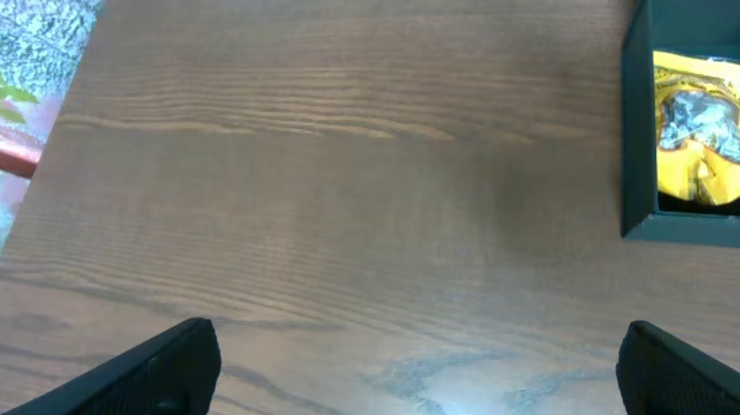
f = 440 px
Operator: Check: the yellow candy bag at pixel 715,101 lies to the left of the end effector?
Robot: nope
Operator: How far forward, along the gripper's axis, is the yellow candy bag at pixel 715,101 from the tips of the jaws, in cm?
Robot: 24.2 cm or so.
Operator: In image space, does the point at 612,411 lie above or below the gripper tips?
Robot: In the picture, the point at 612,411 is below the gripper tips.
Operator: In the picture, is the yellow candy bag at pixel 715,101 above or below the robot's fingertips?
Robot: In the picture, the yellow candy bag at pixel 715,101 is above the robot's fingertips.
